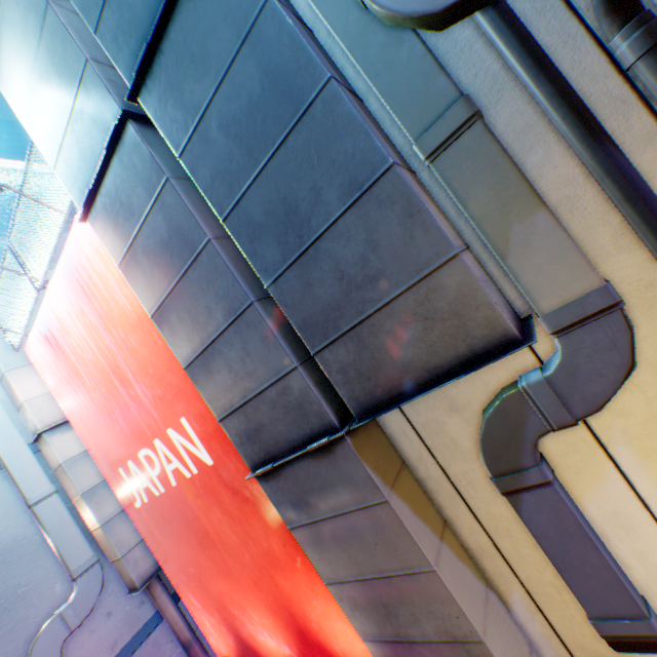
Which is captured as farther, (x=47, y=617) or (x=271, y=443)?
(x=47, y=617)

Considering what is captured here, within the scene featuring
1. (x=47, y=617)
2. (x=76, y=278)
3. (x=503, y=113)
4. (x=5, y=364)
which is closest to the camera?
(x=503, y=113)

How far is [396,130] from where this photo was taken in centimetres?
187

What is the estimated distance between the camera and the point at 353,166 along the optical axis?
1582mm

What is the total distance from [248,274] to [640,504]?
8.70 feet

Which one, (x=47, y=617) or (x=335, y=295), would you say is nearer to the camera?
(x=335, y=295)

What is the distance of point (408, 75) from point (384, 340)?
134cm

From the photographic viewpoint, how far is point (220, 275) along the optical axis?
7.18 ft

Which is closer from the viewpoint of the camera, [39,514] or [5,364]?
[39,514]

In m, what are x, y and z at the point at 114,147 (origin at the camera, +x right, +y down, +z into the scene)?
(-1.51, -1.28, 2.31)

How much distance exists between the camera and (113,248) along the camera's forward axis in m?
2.66

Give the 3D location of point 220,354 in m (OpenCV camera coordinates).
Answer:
(-0.79, 0.19, 2.40)

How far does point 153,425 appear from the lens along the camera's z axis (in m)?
3.56

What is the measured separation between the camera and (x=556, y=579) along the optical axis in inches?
84.6

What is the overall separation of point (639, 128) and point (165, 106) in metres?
2.47

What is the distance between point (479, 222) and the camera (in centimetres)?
167

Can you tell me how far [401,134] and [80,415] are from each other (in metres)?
5.02

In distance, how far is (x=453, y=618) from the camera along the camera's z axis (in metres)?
2.05

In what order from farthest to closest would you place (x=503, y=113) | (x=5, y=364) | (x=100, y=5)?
(x=5, y=364), (x=100, y=5), (x=503, y=113)

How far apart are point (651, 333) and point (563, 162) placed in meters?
0.93

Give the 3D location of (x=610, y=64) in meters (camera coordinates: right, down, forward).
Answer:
(1.21, -1.14, 1.41)

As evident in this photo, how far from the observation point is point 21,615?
3.88 meters

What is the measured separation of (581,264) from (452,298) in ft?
2.03
